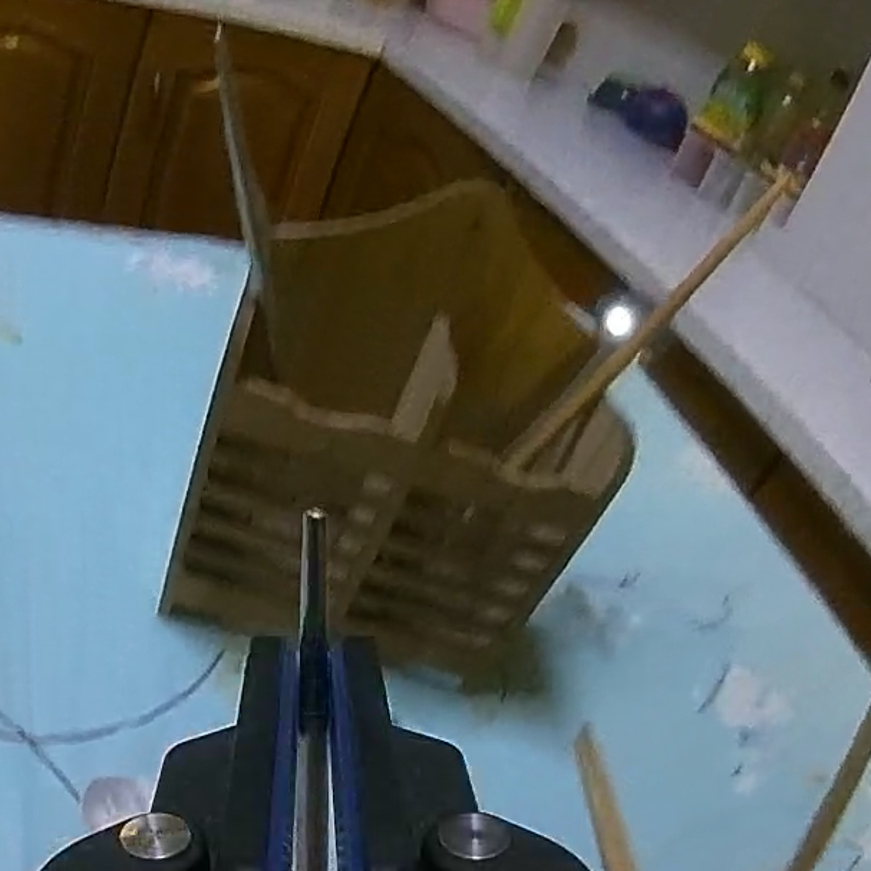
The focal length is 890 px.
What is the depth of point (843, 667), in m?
0.469
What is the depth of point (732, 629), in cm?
46.4
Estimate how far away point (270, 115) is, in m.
1.298
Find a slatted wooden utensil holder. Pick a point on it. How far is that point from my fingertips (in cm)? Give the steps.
Where the fingertips would meet: at (313, 672), depth ≈ 13.1 cm
Slatted wooden utensil holder: at (408, 342), depth ≈ 34.1 cm
Ahead = object depth − fingertip depth = 34.1 − 13.1 = 21.0 cm
Right of the fingertips ≈ 3.6 cm
Down from the fingertips ≈ -7.3 cm
Straight-line distance = √(ahead² + right² + down²) = √(21.0² + 3.6² + (-7.3)²) = 22.5 cm
